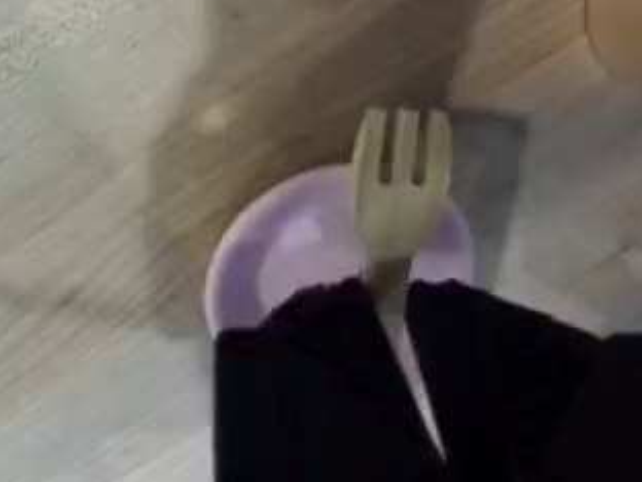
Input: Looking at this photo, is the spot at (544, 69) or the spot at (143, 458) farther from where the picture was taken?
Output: The spot at (143, 458), I'd say.
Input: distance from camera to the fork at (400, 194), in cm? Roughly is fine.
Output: Somewhere near 20 centimetres.
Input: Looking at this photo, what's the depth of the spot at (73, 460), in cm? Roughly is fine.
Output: Roughly 24 centimetres from the viewpoint.
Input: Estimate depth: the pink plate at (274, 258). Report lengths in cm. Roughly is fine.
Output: Somewhere near 22 centimetres.
